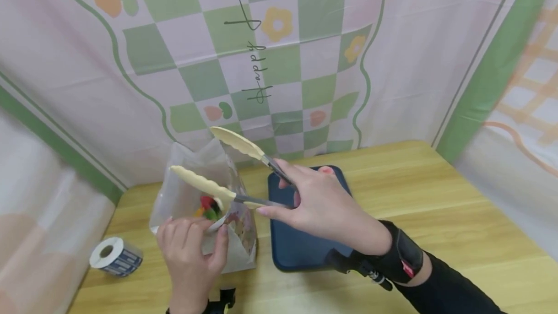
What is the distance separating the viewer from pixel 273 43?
42.7cm

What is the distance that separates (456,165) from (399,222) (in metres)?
0.27

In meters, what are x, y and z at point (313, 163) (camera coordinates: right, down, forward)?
(0.111, 0.023, 0.705)

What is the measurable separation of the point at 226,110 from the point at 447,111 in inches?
22.96

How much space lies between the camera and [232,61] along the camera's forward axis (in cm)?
45.0

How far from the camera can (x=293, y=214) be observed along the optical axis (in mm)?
260

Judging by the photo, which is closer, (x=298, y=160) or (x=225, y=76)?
(x=225, y=76)

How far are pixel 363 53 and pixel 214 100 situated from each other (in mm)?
362

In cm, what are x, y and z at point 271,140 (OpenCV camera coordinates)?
(-2.2, -5.6, 64.8)

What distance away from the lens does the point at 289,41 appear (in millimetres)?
429

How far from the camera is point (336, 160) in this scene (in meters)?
0.71

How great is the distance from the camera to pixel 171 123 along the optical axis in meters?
0.54

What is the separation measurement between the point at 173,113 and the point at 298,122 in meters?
0.32

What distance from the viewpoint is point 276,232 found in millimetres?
539

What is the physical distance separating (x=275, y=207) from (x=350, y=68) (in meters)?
0.43

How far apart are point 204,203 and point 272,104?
0.991 feet

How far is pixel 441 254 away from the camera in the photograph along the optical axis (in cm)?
46.4

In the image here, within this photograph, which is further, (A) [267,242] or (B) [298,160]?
(B) [298,160]

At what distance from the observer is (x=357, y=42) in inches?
18.62

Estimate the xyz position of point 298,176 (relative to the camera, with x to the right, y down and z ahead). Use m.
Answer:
(0.025, 0.028, 0.279)
